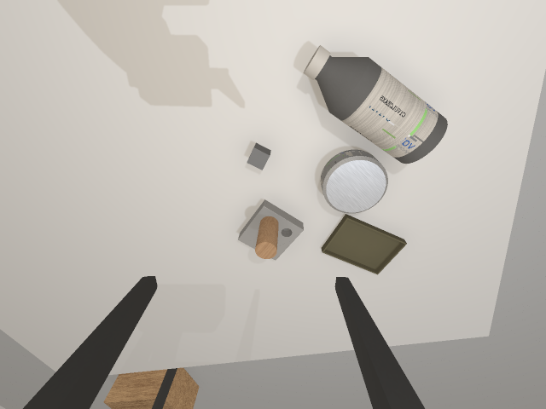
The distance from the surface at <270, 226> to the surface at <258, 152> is 10.5 cm.
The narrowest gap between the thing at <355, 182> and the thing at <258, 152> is 7.8 cm.
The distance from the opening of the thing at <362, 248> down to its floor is 1.0 cm.
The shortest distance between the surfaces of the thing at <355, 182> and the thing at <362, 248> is 1.9 cm.
